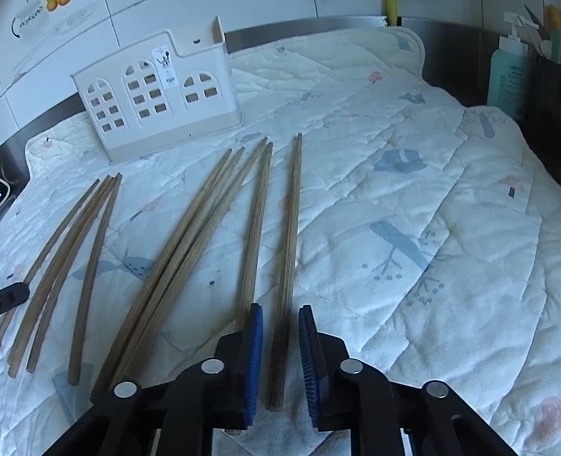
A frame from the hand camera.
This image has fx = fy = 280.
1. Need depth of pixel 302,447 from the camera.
86 mm
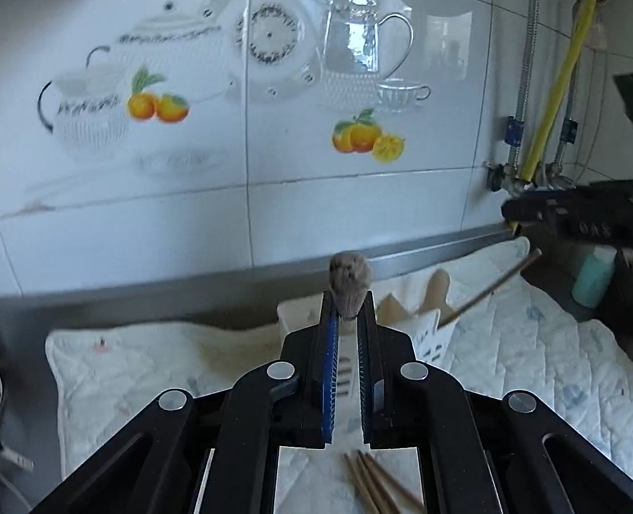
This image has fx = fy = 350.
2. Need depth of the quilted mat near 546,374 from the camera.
399 mm
